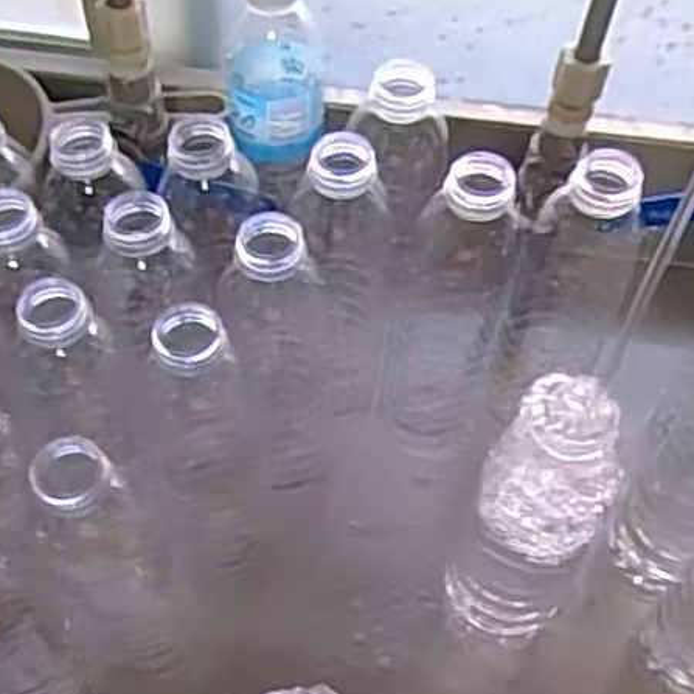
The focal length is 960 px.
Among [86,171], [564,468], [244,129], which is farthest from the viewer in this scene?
[244,129]

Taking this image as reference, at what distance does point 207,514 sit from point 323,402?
12.0 centimetres

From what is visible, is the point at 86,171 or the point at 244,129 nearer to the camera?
the point at 86,171

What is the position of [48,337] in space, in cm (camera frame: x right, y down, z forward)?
(-13.1, -0.4, 41.9)

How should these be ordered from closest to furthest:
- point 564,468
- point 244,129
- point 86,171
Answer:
point 564,468 → point 86,171 → point 244,129

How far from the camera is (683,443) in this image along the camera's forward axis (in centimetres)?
58.6

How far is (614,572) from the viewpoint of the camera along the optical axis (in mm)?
572

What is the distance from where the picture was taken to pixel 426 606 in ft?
1.845

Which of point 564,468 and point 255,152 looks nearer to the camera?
point 564,468

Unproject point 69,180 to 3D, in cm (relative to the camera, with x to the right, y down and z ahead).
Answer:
(-14.3, -8.3, 49.8)

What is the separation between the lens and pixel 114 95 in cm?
59.2

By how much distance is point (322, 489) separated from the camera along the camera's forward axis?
0.594 meters

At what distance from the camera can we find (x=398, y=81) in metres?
0.525

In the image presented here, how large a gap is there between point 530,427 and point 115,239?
0.210m

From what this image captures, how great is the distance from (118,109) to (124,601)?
289 mm

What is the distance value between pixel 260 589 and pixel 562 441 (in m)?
0.256

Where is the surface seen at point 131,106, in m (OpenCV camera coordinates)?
(-0.130, -0.140, 0.590)

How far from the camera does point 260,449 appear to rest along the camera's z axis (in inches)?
22.30

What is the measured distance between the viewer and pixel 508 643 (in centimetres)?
54.0

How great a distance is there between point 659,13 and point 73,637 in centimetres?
54.8

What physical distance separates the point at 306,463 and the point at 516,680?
17.7 cm

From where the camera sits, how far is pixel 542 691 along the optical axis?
52.9 cm
